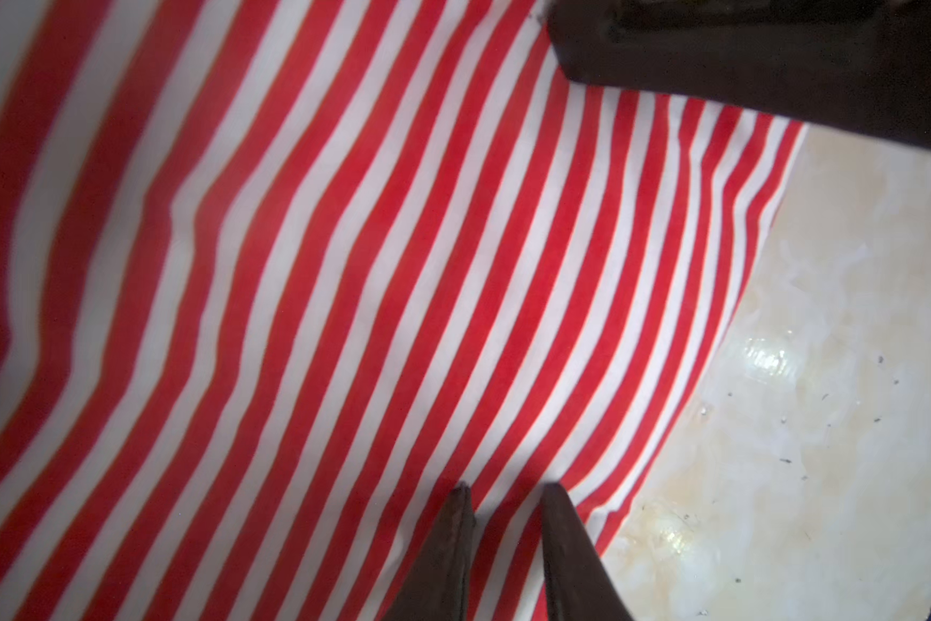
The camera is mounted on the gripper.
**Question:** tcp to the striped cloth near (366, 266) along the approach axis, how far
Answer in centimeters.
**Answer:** 1.1 centimeters

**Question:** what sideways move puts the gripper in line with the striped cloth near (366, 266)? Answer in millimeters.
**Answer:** Left 27 millimeters

